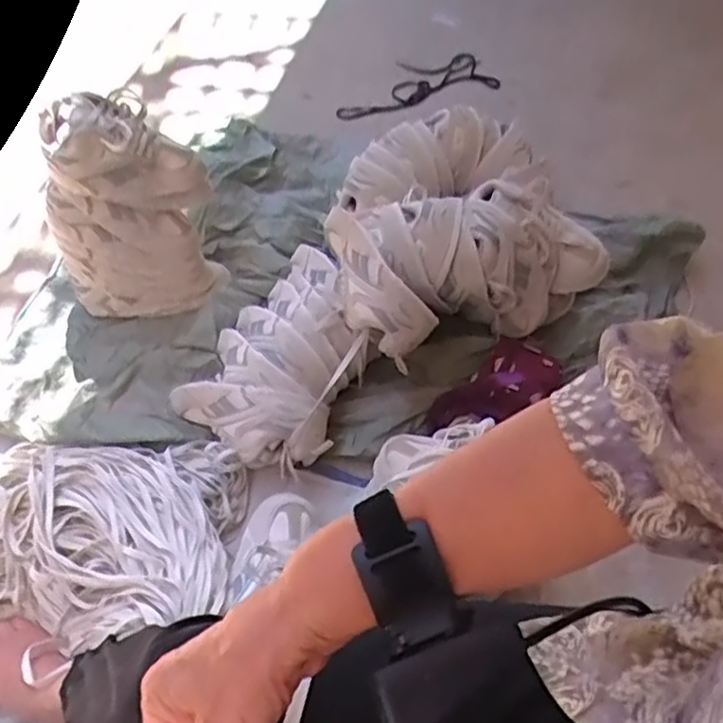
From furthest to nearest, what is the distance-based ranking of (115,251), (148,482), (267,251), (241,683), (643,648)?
(267,251) > (115,251) > (148,482) > (643,648) > (241,683)

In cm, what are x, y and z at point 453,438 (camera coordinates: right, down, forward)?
(9.7, 8.1, 73.3)

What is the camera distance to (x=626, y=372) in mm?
286

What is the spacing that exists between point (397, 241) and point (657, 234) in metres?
0.600

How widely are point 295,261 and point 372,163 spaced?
203mm

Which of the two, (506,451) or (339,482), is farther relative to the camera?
(339,482)

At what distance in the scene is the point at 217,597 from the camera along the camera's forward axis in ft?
2.414

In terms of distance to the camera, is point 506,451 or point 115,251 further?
point 115,251

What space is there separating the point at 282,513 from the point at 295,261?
0.452 metres

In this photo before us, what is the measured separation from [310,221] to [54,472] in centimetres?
64.7

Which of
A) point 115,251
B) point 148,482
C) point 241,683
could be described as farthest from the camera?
point 115,251

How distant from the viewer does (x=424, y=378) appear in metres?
1.100

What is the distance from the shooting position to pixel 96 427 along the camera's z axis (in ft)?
3.171

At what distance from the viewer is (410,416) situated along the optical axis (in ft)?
3.327

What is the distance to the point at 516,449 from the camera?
304mm

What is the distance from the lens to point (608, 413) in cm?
28.9

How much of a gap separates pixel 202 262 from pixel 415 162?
38.9 centimetres

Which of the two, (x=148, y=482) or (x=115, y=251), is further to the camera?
(x=115, y=251)

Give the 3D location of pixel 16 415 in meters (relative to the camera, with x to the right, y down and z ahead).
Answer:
(-0.477, 0.075, 0.963)

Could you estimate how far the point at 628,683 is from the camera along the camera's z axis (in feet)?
1.073

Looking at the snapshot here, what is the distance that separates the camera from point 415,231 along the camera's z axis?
90.9 centimetres

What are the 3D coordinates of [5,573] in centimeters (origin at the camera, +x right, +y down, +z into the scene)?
(-40.6, 24.1, 79.4)

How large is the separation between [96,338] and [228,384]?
1.069 ft
